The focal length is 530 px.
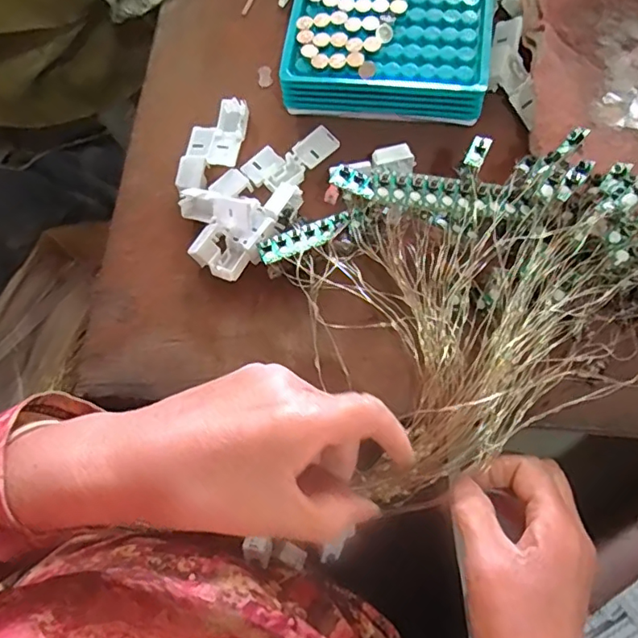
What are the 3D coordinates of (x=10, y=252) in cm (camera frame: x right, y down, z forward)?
(-46.1, -9.9, 79.9)

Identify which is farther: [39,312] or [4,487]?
[39,312]

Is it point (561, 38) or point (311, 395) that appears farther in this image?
point (561, 38)

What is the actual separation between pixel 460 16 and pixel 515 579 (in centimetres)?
34.4

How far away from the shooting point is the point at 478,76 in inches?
13.60

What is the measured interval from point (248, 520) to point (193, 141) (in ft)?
0.88

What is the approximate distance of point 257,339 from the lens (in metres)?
0.33

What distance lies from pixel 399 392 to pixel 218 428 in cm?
12.7

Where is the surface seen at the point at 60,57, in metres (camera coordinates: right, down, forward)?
(-0.243, -0.245, 0.501)

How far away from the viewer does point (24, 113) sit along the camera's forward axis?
55.5cm

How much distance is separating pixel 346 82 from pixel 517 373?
0.22 metres

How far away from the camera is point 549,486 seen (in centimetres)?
27.0

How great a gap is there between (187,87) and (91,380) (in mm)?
226

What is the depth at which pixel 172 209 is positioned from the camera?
365 mm

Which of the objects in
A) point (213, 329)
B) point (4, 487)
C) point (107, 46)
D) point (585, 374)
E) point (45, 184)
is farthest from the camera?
point (45, 184)

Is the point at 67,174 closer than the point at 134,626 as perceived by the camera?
No

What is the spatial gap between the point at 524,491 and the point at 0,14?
0.52 m

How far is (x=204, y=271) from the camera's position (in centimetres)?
34.5

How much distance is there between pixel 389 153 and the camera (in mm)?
345

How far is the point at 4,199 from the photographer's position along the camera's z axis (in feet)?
2.55

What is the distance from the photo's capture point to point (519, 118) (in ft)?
1.20

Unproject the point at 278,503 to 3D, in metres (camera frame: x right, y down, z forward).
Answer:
(-0.017, 0.076, 0.221)

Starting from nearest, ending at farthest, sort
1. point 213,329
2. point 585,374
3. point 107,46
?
point 585,374
point 213,329
point 107,46
